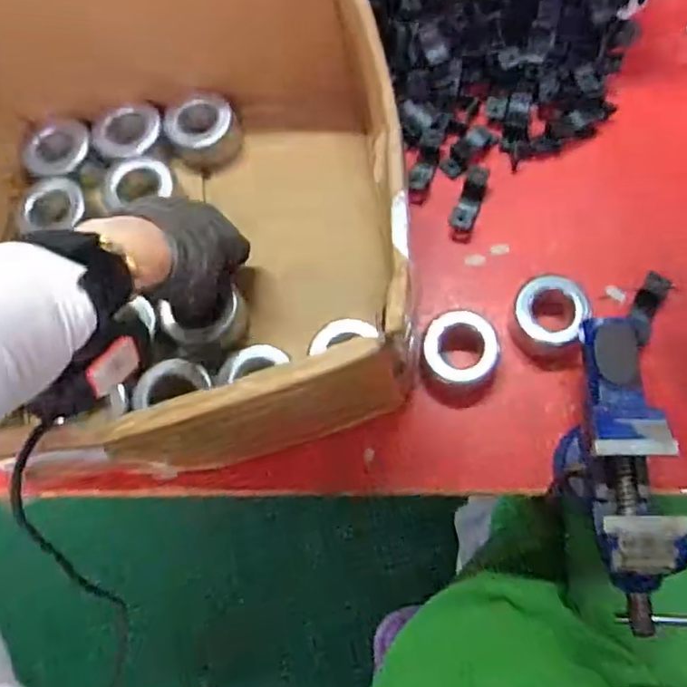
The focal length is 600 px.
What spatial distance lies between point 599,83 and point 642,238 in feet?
0.496

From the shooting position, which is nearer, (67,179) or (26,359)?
(26,359)

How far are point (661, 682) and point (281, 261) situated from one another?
50.9 cm

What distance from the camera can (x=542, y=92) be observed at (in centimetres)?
51.8

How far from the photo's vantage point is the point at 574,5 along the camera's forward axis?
1.610 ft

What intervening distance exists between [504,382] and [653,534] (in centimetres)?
16.4

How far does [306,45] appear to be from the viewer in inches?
20.79

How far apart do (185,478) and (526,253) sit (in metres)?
0.343

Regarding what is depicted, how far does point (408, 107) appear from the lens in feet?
1.770

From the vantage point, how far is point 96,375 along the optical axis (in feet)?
1.171

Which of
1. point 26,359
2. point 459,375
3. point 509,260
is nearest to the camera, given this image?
point 26,359

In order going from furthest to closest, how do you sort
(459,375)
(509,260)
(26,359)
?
(509,260), (459,375), (26,359)

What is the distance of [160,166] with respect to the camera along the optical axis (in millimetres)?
536

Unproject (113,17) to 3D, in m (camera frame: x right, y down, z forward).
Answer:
(-0.192, -0.276, 0.509)

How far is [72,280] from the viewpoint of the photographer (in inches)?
12.63

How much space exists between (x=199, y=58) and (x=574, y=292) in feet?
1.304

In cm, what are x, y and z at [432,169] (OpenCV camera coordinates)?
(8.4, -16.4, 54.1)

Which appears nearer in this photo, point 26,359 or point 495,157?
point 26,359

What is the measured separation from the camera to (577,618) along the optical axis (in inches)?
22.50

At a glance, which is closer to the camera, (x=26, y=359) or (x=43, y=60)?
(x=26, y=359)

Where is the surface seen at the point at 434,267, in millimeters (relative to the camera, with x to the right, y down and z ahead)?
(84, -69, 531)

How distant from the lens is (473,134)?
527 millimetres

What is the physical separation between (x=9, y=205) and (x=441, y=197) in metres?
0.381
